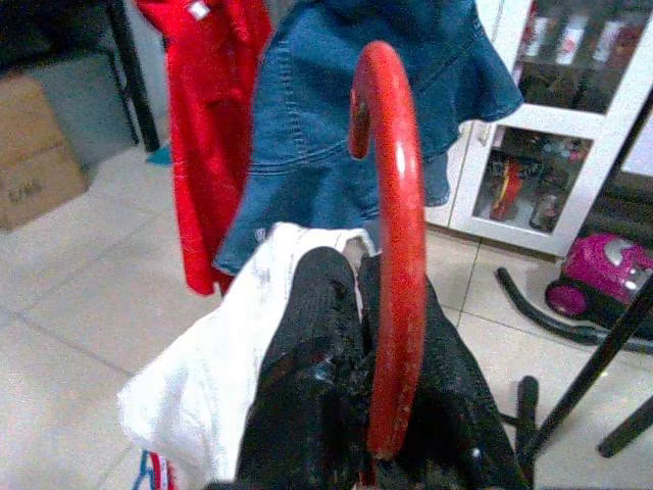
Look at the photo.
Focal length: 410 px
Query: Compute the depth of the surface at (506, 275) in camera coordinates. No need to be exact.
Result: 1161 mm
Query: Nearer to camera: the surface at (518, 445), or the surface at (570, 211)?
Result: The surface at (518, 445)
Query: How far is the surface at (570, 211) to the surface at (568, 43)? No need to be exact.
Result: 429 mm
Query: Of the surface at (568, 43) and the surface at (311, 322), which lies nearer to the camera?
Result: The surface at (311, 322)
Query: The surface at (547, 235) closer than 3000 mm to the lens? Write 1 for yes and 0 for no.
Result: 1
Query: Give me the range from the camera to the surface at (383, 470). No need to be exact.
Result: 63 mm
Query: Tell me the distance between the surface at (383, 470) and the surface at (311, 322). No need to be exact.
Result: 25 mm
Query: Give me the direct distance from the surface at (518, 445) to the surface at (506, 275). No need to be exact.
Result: 481 mm
